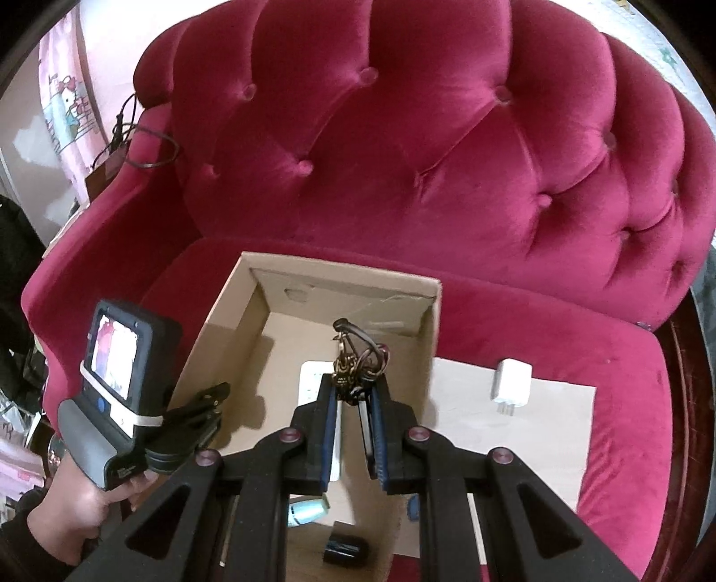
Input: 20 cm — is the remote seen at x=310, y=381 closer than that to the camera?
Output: no
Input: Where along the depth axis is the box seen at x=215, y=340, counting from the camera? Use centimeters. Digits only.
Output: 25.5
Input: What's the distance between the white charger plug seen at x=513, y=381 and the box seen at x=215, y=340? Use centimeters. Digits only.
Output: 33.4
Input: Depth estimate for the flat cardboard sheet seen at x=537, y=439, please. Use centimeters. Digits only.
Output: 25.8
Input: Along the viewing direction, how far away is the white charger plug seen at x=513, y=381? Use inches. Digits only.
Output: 11.0
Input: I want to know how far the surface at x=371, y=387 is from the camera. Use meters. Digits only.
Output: 0.110
